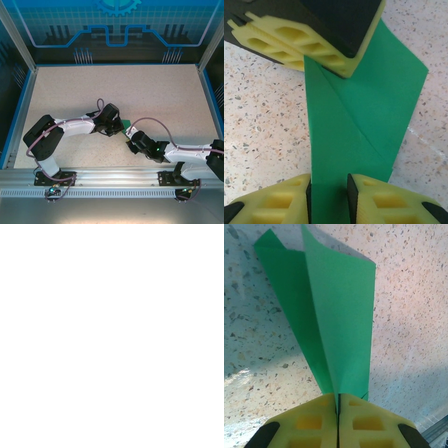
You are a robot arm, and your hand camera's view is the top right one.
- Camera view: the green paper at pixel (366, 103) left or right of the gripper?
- Right
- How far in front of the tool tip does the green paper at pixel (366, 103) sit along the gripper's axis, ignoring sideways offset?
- Roughly 64 mm
